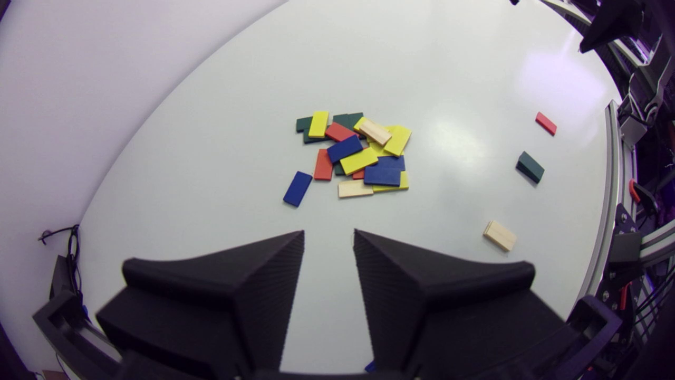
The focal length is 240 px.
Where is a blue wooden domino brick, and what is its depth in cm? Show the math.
Pixel: (301, 182)
Endpoints: (290, 203), (305, 174)
Apparent span = sqrt((305 - 290)**2 + (203 - 174)**2) = 33 px
True span ~ 4.1 cm
Depth = focal length * true span / apparent span = 240 * 4.1 / 33 = 29.8 cm
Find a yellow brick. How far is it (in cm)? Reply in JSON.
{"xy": [319, 119], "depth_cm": 32.4}
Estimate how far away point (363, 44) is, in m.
0.400
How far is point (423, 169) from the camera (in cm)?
27.4
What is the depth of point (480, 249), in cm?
21.8
